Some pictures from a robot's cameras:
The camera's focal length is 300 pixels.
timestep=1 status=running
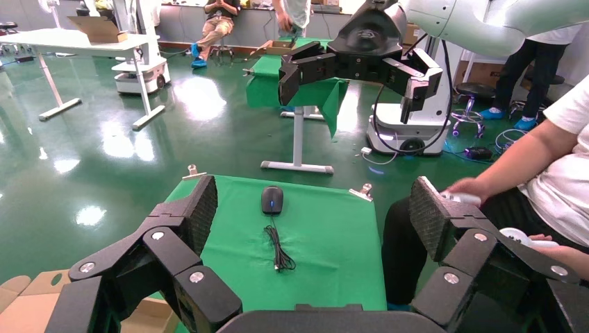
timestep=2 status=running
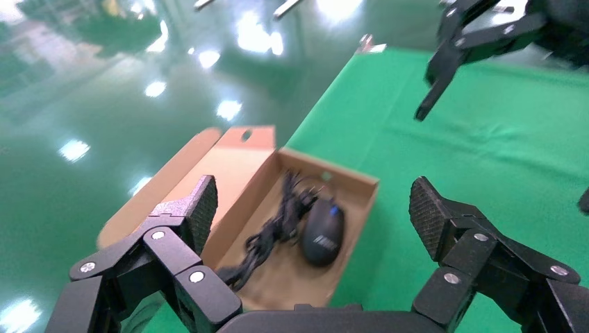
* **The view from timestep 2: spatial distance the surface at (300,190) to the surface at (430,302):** 358 mm
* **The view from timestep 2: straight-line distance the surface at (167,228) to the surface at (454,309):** 92 mm
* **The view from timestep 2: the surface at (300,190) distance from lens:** 435 mm
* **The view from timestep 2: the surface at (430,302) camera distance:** 77 mm
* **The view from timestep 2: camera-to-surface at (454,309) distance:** 75 mm
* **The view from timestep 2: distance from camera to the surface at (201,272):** 87 mm
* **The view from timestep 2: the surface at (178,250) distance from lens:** 97 mm
